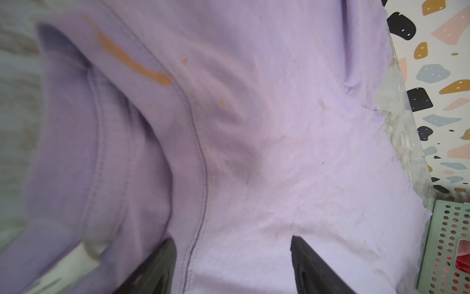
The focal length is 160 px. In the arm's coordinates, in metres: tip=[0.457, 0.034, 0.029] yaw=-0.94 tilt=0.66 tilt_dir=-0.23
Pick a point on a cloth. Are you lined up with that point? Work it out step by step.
Cloth: pixel (214, 139)
Going straight down, the gripper lands at: (215, 233)
Error right in the picture ≈ 0.000 m
Error up in the picture ≈ 0.059 m
Picture right, in the arm's axes = (cos(yaw), sin(yaw)) = (cos(-0.94), sin(-0.94)) = (0.590, -0.808)
Picture up, in the arm's axes = (-sin(yaw), cos(yaw)) = (0.808, 0.590)
Move = error right * picture right + error up * picture up = 0.000 * (0.590, -0.808) + 0.059 * (0.808, 0.590) = (0.048, 0.035) m
Target = tip + move = (0.457, 0.034) + (0.048, 0.035) = (0.505, 0.069) m
Distance to move = sqrt(0.048^2 + 0.035^2) = 0.059 m
Lined up (within 0.02 m)? 0.059 >= 0.02, so no
